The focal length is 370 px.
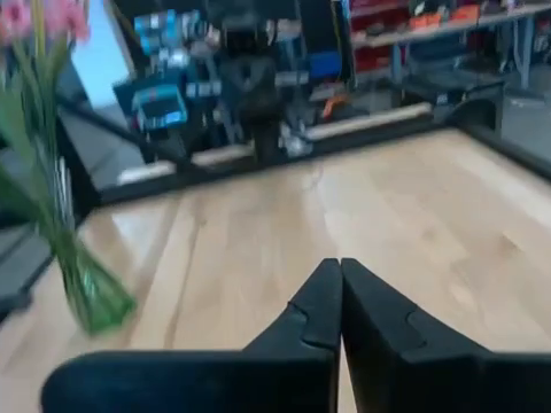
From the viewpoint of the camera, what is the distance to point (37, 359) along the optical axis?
0.415 metres

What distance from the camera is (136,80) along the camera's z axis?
2.597 meters

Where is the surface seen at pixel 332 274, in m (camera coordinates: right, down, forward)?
(0.014, 0.017, 0.090)

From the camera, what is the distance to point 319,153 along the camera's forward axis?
71.7 centimetres

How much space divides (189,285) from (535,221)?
0.418m

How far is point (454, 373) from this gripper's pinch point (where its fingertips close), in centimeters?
6.7

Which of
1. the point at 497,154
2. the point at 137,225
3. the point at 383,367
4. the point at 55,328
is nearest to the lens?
the point at 383,367

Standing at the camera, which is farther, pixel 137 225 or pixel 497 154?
pixel 137 225

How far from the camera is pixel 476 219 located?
0.440 meters

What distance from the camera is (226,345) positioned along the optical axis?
366mm

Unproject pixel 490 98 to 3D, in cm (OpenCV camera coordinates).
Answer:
(41.1, -20.8, 67.8)

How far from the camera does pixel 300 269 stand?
441mm

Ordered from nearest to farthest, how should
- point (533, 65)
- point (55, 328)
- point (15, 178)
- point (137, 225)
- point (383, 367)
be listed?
point (383, 367) < point (15, 178) < point (55, 328) < point (137, 225) < point (533, 65)

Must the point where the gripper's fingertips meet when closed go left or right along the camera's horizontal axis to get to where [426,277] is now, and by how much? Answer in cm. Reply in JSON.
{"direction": "right", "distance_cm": 13.9}

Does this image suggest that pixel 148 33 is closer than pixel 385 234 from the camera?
No

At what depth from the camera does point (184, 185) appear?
0.736m

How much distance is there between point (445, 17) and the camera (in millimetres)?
2781

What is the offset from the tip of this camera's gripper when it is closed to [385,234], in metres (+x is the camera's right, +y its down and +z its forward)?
(0.118, 0.016, 0.352)

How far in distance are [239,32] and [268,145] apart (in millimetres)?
241

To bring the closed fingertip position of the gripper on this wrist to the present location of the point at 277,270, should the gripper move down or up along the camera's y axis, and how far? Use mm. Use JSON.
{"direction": "down", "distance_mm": 57}

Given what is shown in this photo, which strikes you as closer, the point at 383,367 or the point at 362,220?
the point at 383,367

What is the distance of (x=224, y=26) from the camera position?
50.4 cm

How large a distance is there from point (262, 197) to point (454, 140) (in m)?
0.363

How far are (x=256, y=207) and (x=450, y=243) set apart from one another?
0.303 meters

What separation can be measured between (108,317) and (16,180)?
0.557 ft

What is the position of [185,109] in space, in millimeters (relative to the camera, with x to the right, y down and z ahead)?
(-615, -669, 2636)

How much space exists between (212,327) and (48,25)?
1.047 feet
